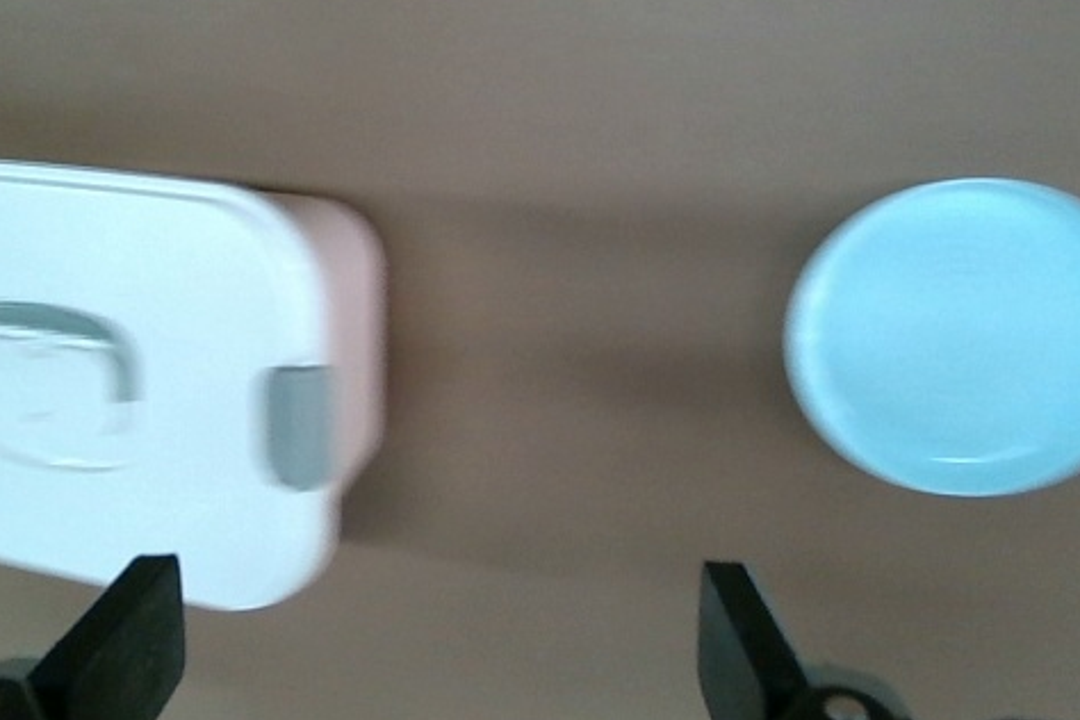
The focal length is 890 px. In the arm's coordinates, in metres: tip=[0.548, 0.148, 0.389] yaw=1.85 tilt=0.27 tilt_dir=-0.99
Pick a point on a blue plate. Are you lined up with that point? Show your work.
Blue plate: at (976, 336)
Where the gripper would land: (649, 235)
Offset right in the picture ≈ 0.186 m
Offset up in the picture ≈ -0.051 m
Picture right, in the arm's axes = (cos(yaw), sin(yaw)) = (cos(1.85), sin(1.85)) = (-0.276, 0.961)
Picture up, in the arm's axes = (-sin(yaw), cos(yaw)) = (-0.961, -0.276)
Move = offset right · picture right + offset up · picture up = 0.186 · (-0.276, 0.961) + (-0.051) · (-0.961, -0.276) = (-0.002, 0.193) m
Target = tip + move = (0.548, 0.148) + (-0.002, 0.193) = (0.546, 0.341) m
Length of the move = √((-0.002)² + 0.193²) = 0.193 m
Lined up (within 0.02 m)? 0.193 ≥ 0.02, so no
